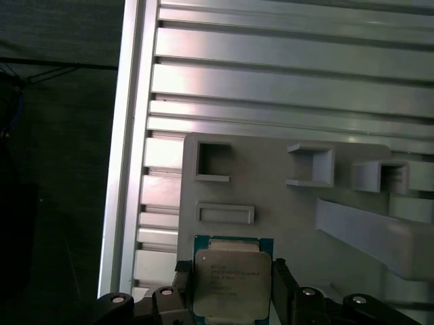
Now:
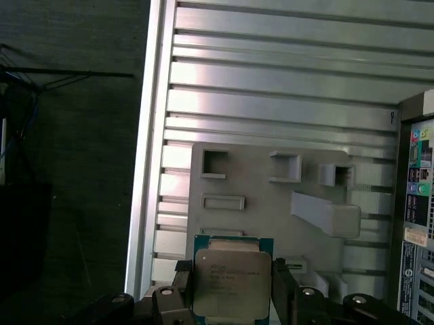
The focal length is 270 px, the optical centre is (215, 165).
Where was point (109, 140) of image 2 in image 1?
[100, 138]
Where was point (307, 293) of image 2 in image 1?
on the gripper
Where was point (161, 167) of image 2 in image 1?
[144, 166]
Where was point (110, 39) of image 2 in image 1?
[101, 30]
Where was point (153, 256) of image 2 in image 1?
[133, 285]
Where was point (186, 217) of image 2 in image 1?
[176, 233]
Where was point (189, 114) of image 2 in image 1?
[180, 97]
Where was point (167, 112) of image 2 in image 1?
[151, 93]
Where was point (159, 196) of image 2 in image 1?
[140, 204]
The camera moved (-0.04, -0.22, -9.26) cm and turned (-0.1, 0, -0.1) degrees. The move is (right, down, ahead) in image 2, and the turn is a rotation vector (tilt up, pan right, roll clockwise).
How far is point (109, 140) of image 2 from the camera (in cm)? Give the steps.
In image 1: (100, 138)
Lens distortion: small
Without the rotation = (100, 138) rotated by (0.1, 0, 0.1) degrees = (100, 137)
Parallax in x = 100 - 109 = -9 px, too small to triangulate
Depth: about 122.7 cm
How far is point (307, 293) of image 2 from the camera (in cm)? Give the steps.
In image 1: it moves with the camera, so can't triangulate
Depth: about 11.1 cm
